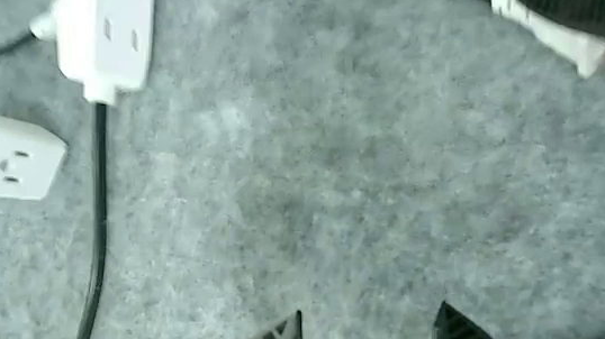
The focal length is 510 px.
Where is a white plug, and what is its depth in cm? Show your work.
Pixel: (29, 153)
Edges: (30, 124), (30, 199)
Apparent span = 199 - 124 = 75 px
True span: about 3.3 cm
Depth = focal length * true span / apparent span = 510 * 3.3 / 75 = 22.4 cm
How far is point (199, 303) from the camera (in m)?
0.20
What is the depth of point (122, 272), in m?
0.22
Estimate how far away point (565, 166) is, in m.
0.16
